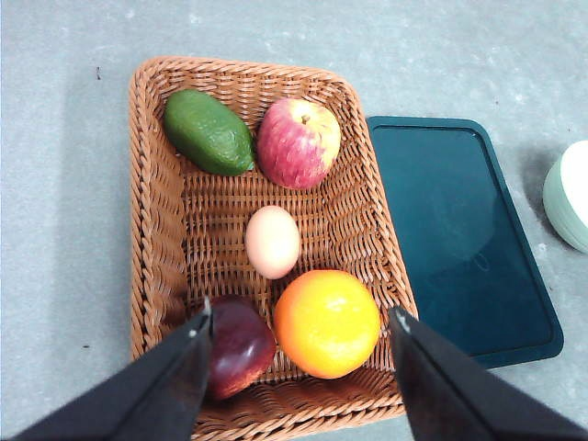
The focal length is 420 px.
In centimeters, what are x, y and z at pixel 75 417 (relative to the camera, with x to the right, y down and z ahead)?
(-4.0, 3.5, 7.4)

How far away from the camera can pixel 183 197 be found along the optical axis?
360mm

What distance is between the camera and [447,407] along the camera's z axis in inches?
3.36

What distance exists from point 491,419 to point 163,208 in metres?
0.283

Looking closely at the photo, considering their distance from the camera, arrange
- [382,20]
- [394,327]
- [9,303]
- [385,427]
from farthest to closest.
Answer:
[382,20]
[385,427]
[9,303]
[394,327]

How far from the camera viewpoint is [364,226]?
353 millimetres

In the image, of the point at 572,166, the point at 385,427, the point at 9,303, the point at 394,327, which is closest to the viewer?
the point at 394,327

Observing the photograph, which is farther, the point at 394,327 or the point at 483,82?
the point at 483,82

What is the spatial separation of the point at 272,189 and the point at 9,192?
0.212 meters

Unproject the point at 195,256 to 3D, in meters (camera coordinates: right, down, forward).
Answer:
(-0.091, 0.030, 0.341)

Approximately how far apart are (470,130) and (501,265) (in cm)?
16.7

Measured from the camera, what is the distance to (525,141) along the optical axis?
1.725 ft

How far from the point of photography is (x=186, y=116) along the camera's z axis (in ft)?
1.091

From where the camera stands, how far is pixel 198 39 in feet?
1.477

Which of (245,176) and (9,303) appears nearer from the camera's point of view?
(9,303)

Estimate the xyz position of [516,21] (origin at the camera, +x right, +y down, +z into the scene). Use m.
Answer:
(0.318, -0.300, 0.633)

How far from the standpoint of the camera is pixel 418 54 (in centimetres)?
53.9

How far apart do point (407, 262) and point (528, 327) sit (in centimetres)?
13.5

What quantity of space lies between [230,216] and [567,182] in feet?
1.207

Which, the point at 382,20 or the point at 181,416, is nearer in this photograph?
the point at 181,416

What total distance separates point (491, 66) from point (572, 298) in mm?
319

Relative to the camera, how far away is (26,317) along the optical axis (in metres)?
0.301

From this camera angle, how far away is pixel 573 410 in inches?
15.37
